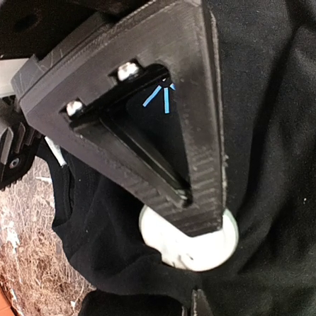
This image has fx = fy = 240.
Along the gripper's own axes, the brooch @ (208, 252) is offset from the fingertips by 8 mm to the right, 14 mm up and 15 mm forward.
